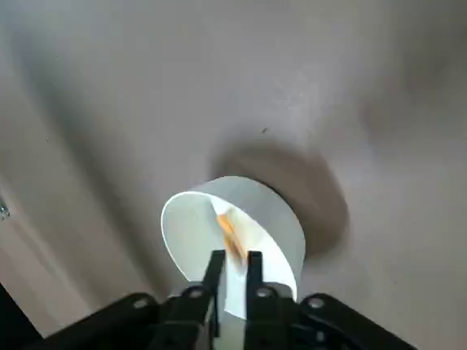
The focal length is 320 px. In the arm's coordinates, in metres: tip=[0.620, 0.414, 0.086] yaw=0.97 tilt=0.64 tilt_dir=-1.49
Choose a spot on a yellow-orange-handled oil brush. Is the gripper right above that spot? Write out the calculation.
Yellow-orange-handled oil brush: at (230, 234)
Spot straight below the gripper: (302, 183)
Error right in the image: about -0.052 m
Error up in the image: about -0.057 m
Image right, in the arm's axes = (cos(yaw), sin(yaw)) = (cos(0.97), sin(0.97)) = (0.565, 0.825)
Image up, in the arm's axes = (-sin(yaw), cos(yaw)) = (-0.825, 0.565)
Move = error right * image right + error up * image up = -0.052 * (0.565, 0.825) + (-0.057) * (-0.825, 0.565) = (0.018, -0.075) m
New position = tip + move = (0.620, 0.414) + (0.018, -0.075) = (0.638, 0.339) m
Length of the move = sqrt(0.018^2 + (-0.075)^2) = 0.077 m
Lined up (within 0.02 m)? 0.077 >= 0.02, so no
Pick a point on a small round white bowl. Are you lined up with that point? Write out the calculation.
Small round white bowl: at (273, 211)
Spot straight below the gripper: (302, 183)
Error right in the image: about -0.010 m
Error up in the image: about -0.013 m
Image right, in the arm's axes = (cos(yaw), sin(yaw)) = (cos(0.97), sin(0.97)) = (0.565, 0.825)
Image up, in the arm's axes = (-sin(yaw), cos(yaw)) = (-0.825, 0.565)
Move = error right * image right + error up * image up = -0.010 * (0.565, 0.825) + (-0.013) * (-0.825, 0.565) = (0.005, -0.016) m
New position = tip + move = (0.620, 0.414) + (0.005, -0.016) = (0.625, 0.398) m
Length of the move = sqrt(0.005^2 + (-0.016)^2) = 0.017 m
Lined up (within 0.02 m)? 0.017 < 0.02, so yes
